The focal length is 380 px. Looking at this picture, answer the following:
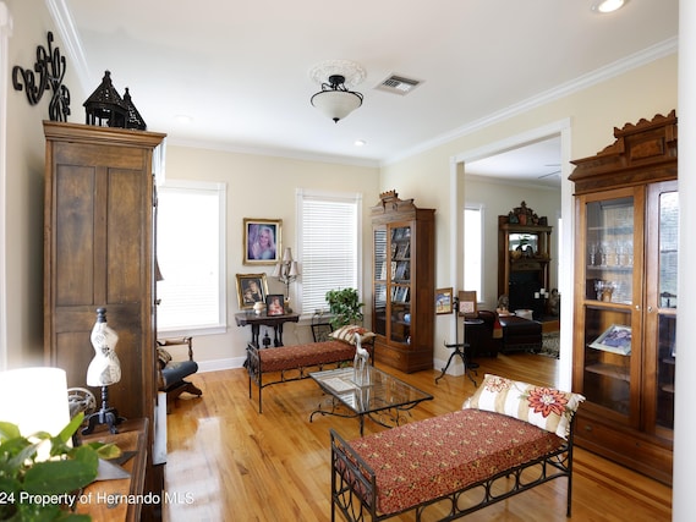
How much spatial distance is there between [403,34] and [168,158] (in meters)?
3.44

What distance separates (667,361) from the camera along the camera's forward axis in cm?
237

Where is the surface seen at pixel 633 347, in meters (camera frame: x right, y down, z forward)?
(1.95, 0.59, 2.50)

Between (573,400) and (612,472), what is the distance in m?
0.89

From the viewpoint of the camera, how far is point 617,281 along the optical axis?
2.69 m

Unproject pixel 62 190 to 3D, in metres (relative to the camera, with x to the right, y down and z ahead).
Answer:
(-1.33, -0.33, 1.81)

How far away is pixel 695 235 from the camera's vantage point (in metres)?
1.19

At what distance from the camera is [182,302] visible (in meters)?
4.80

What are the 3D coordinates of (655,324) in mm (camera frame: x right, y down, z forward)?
(2013, 416, 2388)

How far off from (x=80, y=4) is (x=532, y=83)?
3.24 meters

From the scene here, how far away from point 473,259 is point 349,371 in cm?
414

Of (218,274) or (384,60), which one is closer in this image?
(384,60)

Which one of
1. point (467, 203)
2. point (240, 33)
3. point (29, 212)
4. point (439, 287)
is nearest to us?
point (29, 212)

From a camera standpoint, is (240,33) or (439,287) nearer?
(240,33)

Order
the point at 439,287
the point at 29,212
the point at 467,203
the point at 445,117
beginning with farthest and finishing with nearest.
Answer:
the point at 467,203
the point at 439,287
the point at 445,117
the point at 29,212

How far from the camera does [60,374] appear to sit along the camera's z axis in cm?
104

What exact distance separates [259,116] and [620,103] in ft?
10.6

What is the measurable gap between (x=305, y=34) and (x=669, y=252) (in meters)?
2.77

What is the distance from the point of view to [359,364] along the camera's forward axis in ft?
11.4

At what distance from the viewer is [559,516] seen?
210 centimetres

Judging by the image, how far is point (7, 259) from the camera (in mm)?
1572

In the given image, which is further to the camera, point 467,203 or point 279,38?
point 467,203

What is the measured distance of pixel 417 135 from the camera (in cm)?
460
